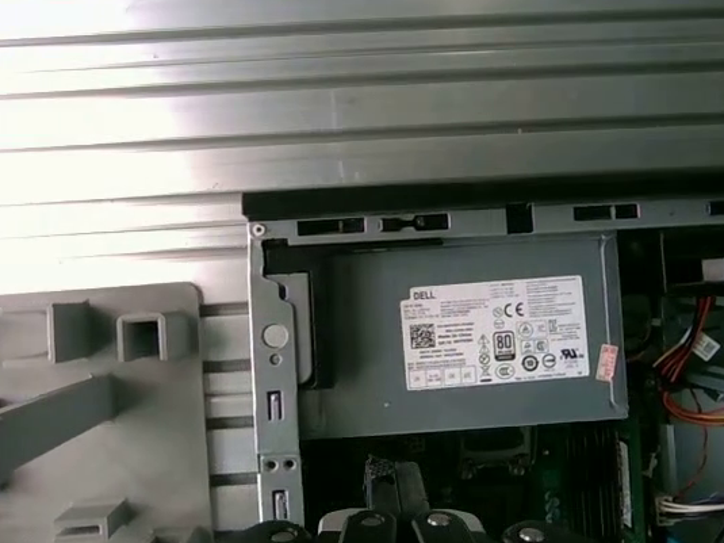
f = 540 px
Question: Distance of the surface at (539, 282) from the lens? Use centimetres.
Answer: The depth is 22.5 centimetres.

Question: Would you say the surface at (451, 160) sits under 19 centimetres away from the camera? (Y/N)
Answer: N.

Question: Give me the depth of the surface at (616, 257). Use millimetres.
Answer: 226 millimetres.

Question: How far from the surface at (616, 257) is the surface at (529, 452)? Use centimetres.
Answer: Roughly 18.1 centimetres in a straight line.

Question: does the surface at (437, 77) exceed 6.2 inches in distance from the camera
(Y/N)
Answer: Y.

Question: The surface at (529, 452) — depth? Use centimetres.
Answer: It's roughly 35.5 centimetres from the lens.

